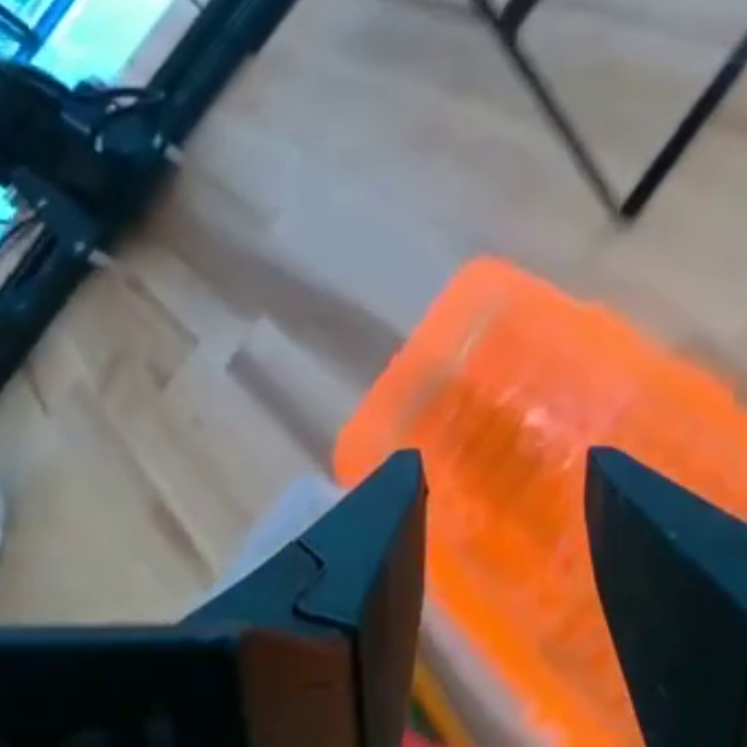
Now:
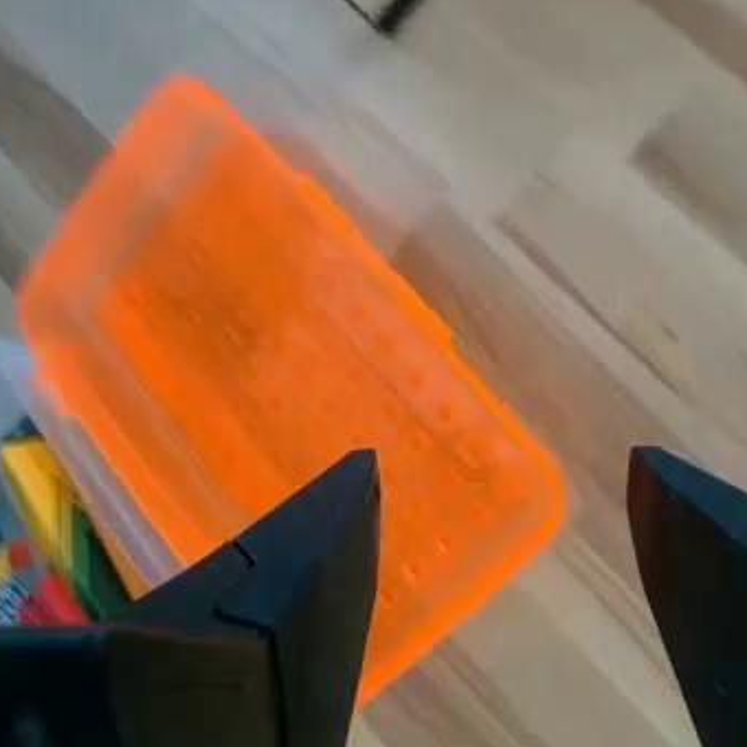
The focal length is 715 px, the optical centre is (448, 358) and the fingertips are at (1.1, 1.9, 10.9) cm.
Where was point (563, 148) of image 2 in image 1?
out of view
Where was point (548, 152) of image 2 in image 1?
out of view
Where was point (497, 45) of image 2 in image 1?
[720, 209]
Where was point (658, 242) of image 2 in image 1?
out of view
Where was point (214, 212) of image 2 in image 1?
[504, 358]
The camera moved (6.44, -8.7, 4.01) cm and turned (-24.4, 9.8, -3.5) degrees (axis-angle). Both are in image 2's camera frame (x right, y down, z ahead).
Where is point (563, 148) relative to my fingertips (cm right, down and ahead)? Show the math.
In image 1: out of view, so can't triangulate
Depth ≈ 24.9 cm
Right of the camera = (x − centre x) × depth ÷ focal length = (563 − 448) × 24.9 ÷ 715 = 4.0 cm
Down from the camera = (y − centre y) × depth ÷ focal length = (148 − 358) × 24.9 ÷ 715 = -7.3 cm
Offset = (right, down, depth) − fingertips = (4.0, -7.3, 24.9) − (1.1, 1.9, 10.9) = (2.9, -9.2, 14.0) cm
Between the fingers? no
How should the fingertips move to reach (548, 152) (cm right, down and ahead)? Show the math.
In image 1: out of view, so can't triangulate
Depth ≈ 25.1 cm
Right of the camera = (x − centre x) × depth ÷ focal length = (548 − 448) × 25.1 ÷ 715 = 3.5 cm
Down from the camera = (y − centre y) × depth ÷ focal length = (152 − 358) × 25.1 ÷ 715 = -7.2 cm
Offset = (right, down, depth) − fingertips = (3.5, -7.2, 25.1) − (1.1, 1.9, 10.9) = (2.4, -9.1, 14.2) cm
Between the fingers? no
